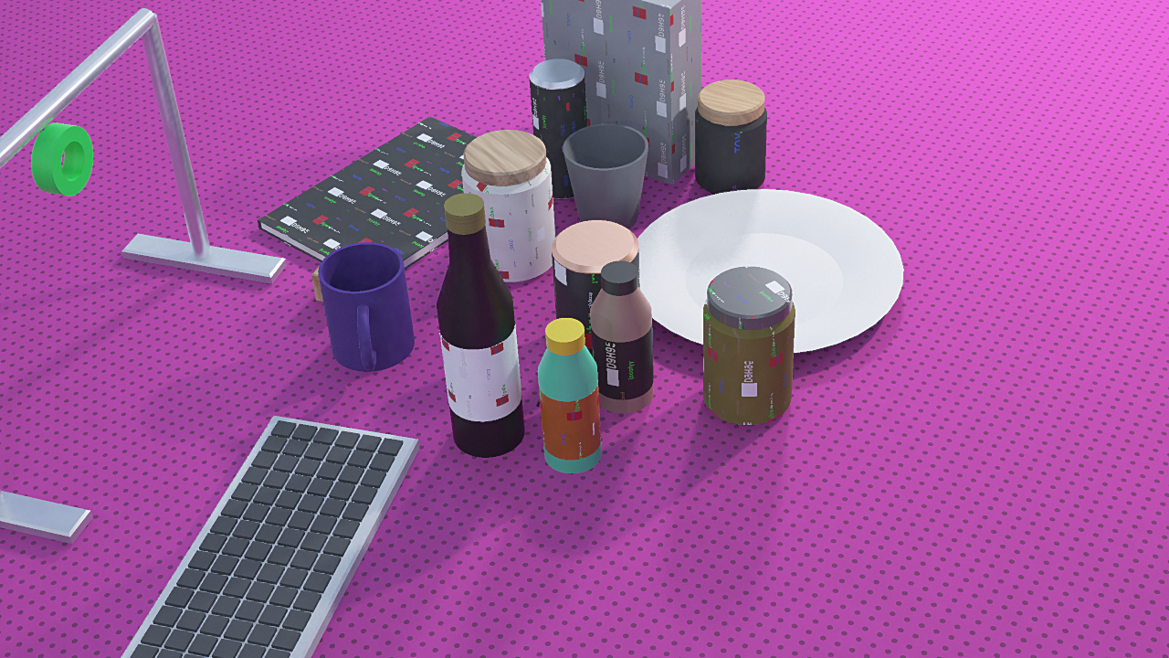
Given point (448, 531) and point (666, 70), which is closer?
point (448, 531)

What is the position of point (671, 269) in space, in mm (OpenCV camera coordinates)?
(81, -55, 1531)

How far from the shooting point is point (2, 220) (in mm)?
1658

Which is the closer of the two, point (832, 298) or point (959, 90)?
point (832, 298)

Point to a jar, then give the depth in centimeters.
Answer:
(748, 345), 131.1 centimeters

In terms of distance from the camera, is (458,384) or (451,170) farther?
(451,170)

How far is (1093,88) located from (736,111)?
0.443 meters

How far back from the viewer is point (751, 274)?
1.339 meters

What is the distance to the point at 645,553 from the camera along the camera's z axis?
126.6 centimetres

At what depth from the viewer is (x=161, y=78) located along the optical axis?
4.753 ft

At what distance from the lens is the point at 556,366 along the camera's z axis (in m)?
1.277

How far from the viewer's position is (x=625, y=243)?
1.393 meters

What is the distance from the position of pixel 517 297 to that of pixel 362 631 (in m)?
0.408

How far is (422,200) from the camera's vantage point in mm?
1632

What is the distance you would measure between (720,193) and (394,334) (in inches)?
14.50

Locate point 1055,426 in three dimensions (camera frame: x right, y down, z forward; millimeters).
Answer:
(386, 80, 1355)

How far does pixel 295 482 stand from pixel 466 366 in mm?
168

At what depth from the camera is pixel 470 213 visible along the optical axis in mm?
1225
